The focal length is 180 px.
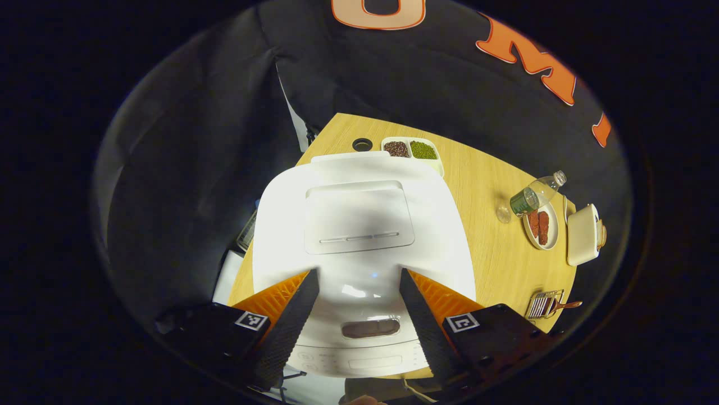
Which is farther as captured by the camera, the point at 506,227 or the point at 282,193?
the point at 506,227

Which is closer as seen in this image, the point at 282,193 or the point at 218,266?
the point at 282,193

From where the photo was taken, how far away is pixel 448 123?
0.50 metres

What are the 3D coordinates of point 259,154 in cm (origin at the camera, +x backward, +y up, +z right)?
(-72.6, 27.5, -48.2)

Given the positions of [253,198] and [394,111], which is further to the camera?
[253,198]

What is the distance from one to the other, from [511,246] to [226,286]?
1174mm

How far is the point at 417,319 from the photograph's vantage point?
0.320 feet

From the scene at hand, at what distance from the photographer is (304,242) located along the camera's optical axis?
0.17 metres

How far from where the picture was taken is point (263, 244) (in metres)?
0.17

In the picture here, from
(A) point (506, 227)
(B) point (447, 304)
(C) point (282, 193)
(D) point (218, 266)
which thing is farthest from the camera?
(D) point (218, 266)

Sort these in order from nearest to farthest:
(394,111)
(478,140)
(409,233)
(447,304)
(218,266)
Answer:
1. (447,304)
2. (409,233)
3. (478,140)
4. (394,111)
5. (218,266)

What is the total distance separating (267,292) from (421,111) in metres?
0.66

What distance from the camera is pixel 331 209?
19.2 cm

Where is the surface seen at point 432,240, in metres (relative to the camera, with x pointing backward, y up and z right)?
(-0.172, -0.041, 0.074)

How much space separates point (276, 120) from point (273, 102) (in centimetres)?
11.8

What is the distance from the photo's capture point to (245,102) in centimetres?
47.2

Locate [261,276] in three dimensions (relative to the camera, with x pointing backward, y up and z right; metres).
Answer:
(-0.153, -0.084, -0.104)

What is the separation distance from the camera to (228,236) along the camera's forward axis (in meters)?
0.71

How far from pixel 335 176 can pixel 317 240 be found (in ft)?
0.28

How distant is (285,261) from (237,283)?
27.7cm

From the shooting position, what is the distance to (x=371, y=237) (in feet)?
0.58

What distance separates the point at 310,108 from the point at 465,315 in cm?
94.0

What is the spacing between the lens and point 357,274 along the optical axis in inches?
6.27
